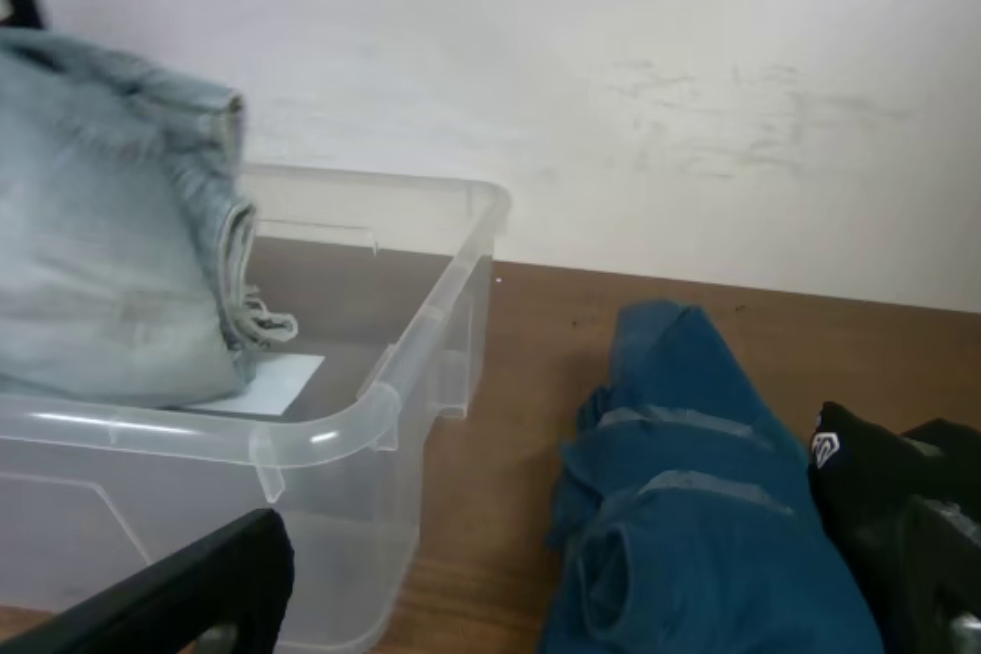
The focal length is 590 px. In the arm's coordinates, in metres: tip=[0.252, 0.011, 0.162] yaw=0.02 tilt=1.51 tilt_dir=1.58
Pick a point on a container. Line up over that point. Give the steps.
Container: pixel (122, 480)
Spot straight below the gripper: below the picture
Gap right in the picture: about -0.147 m
Gap up in the picture: about 0.083 m
Picture right, in the arm's axes = (cos(yaw), sin(yaw)) = (cos(0.02), sin(0.02)) = (1.000, 0.020)
Picture up, in the arm's axes = (-sin(yaw), cos(yaw)) = (-0.020, 1.000)
Move = gap right * picture right + gap up * picture up = -0.147 * (1.000, 0.020) + 0.083 * (-0.020, 1.000) = (-0.149, 0.080) m
Goal = tip + move = (0.252, 0.011) + (-0.149, 0.080) = (0.103, 0.091) m
Distance to move = sqrt((-0.149)^2 + 0.080^2) = 0.169 m
Lined up to begin with (within 0.02 m)? 0.169 >= 0.02, so no
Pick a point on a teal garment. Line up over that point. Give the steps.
Teal garment: pixel (707, 571)
Spot straight below the gripper: below the picture
Gap right in the picture: about 0.053 m
Gap up in the picture: about 0.070 m
Picture right, in the arm's axes = (cos(yaw), sin(yaw)) = (cos(0.02), sin(0.02)) = (1.000, 0.020)
Picture up, in the arm's axes = (-sin(yaw), cos(yaw)) = (-0.020, 1.000)
Move = gap right * picture right + gap up * picture up = 0.053 * (1.000, 0.020) + 0.070 * (-0.020, 1.000) = (0.052, 0.071) m
Goal = tip + move = (0.252, 0.011) + (0.052, 0.071) = (0.304, 0.082) m
Distance to move = sqrt(0.052^2 + 0.071^2) = 0.088 m
Lined up to begin with (within 0.02 m)? 0.088 >= 0.02, so no
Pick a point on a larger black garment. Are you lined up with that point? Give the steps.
Larger black garment: pixel (941, 464)
Spot straight below the gripper: below the picture
Gap right in the picture: about 0.202 m
Gap up in the picture: about 0.168 m
Picture right, in the arm's axes = (cos(yaw), sin(yaw)) = (cos(0.02), sin(0.02)) = (1.000, 0.020)
Picture up, in the arm's axes = (-sin(yaw), cos(yaw)) = (-0.020, 1.000)
Move = gap right * picture right + gap up * picture up = 0.202 * (1.000, 0.020) + 0.168 * (-0.020, 1.000) = (0.199, 0.172) m
Goal = tip + move = (0.252, 0.011) + (0.199, 0.172) = (0.451, 0.183) m
Distance to move = sqrt(0.199^2 + 0.172^2) = 0.263 m
Lined up (within 0.02 m)? 0.263 >= 0.02, so no
